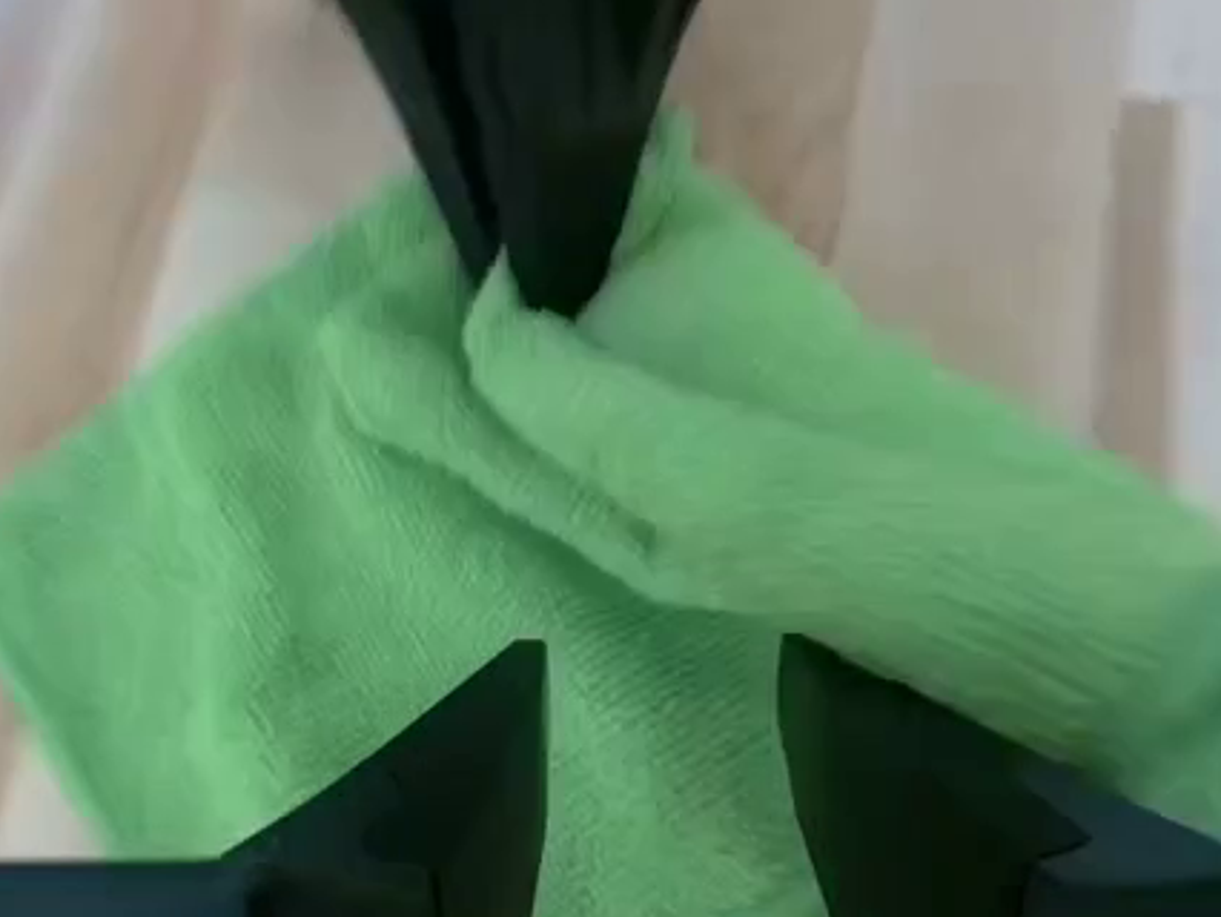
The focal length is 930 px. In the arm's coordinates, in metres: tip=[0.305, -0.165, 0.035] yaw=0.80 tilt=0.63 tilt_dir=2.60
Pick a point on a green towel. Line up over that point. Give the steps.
Green towel: pixel (414, 474)
Spot straight below the gripper: (679, 703)
Offset right in the picture ≈ -0.047 m
Offset up in the picture ≈ 0.041 m
Picture right, in the arm's axes = (cos(yaw), sin(yaw)) = (cos(0.80), sin(0.80)) = (0.697, 0.717)
Picture up, in the arm's axes = (-sin(yaw), cos(yaw)) = (-0.717, 0.697)
Move = offset right × picture right + offset up × picture up = -0.047 × (0.697, 0.717) + 0.041 × (-0.717, 0.697) = (-0.062, -0.005) m
New position = tip + move = (0.305, -0.165) + (-0.062, -0.005) = (0.243, -0.170) m
Distance to move = √((-0.062)² + (-0.005)²) = 0.062 m
Lined up before the move (within 0.02 m)? 0.062 ≥ 0.02, so no
